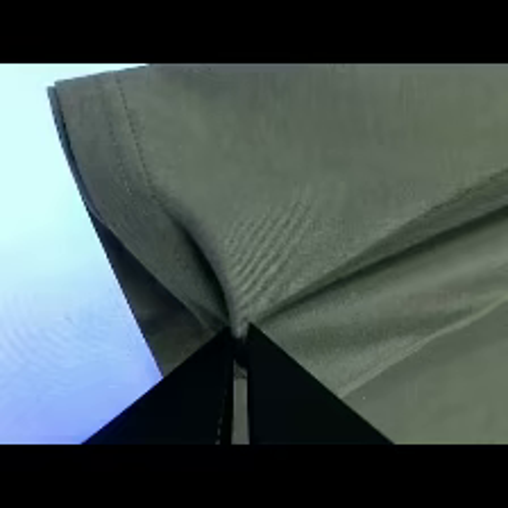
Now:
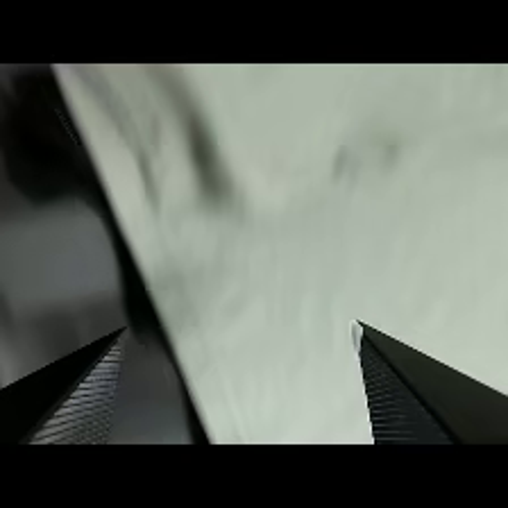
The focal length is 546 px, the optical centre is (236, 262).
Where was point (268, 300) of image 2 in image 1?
out of view
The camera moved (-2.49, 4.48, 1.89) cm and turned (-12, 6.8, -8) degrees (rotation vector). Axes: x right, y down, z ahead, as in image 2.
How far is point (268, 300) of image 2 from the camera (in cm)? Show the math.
Match in image 1: out of view, so can't triangulate
Depth ≈ 26.1 cm
